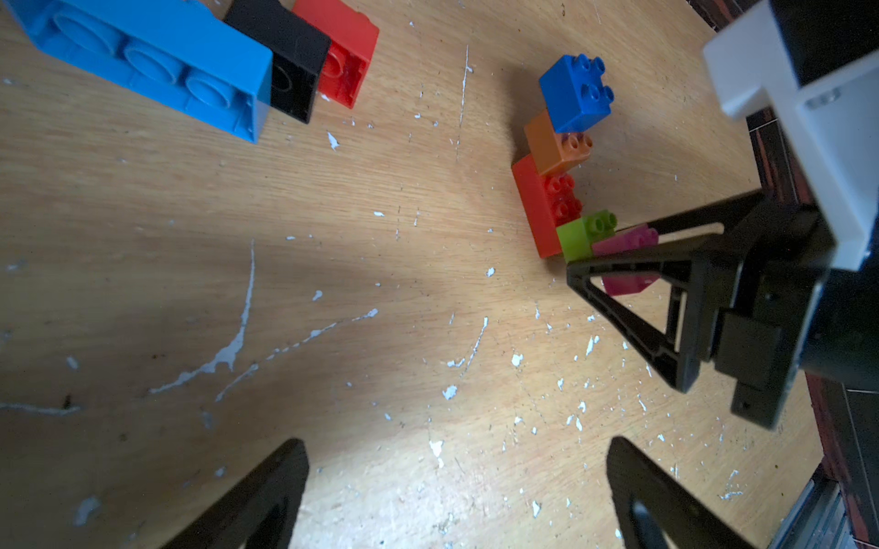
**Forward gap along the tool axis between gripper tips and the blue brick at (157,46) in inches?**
2.1

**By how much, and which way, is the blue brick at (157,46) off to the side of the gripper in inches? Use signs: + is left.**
+3.5

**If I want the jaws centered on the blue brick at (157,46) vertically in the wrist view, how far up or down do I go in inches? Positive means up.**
+4.1

